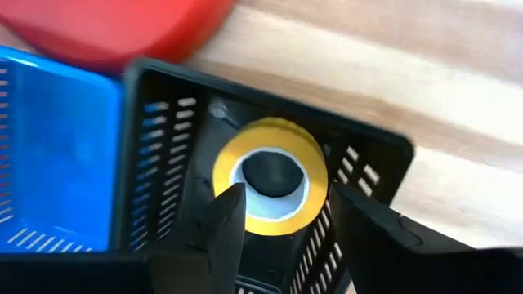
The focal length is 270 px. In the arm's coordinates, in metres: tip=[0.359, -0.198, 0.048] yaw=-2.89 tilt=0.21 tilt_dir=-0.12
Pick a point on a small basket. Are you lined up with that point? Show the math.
Small basket: at (189, 109)
Where the gripper would land: (296, 177)
Gap right in the picture ~ -0.058 m
Gap up in the picture ~ 0.028 m
Picture right, in the arm's axes = (cos(yaw), sin(yaw)) = (cos(-2.89), sin(-2.89)) = (-0.969, -0.249)
Picture up, in the arm's axes = (-sin(yaw), cos(yaw)) = (0.249, -0.969)
Move = gap right * picture right + gap up * picture up = -0.058 * (-0.969, -0.249) + 0.028 * (0.249, -0.969) = (0.063, -0.013) m
Target = tip + move = (0.359, -0.198) + (0.063, -0.013) = (0.422, -0.211) m
Length of the move = sqrt(0.063**2 + (-0.013)**2) = 0.064 m
Lined up (within 0.02 m)? 0.064 >= 0.02, so no
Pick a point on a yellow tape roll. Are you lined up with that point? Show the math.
Yellow tape roll: at (270, 135)
Where the gripper would land: (296, 177)
Gap right in the picture ~ -0.013 m
Gap up in the picture ~ 0.020 m
Picture right, in the arm's axes = (cos(yaw), sin(yaw)) = (cos(-2.89), sin(-2.89)) = (-0.969, -0.249)
Picture up, in the arm's axes = (-sin(yaw), cos(yaw)) = (0.249, -0.969)
Move = gap right * picture right + gap up * picture up = -0.013 * (-0.969, -0.249) + 0.020 * (0.249, -0.969) = (0.018, -0.016) m
Target = tip + move = (0.359, -0.198) + (0.018, -0.016) = (0.377, -0.214) m
Length of the move = sqrt(0.018**2 + (-0.016)**2) = 0.024 m
Lined up (within 0.02 m)? 0.024 >= 0.02, so no
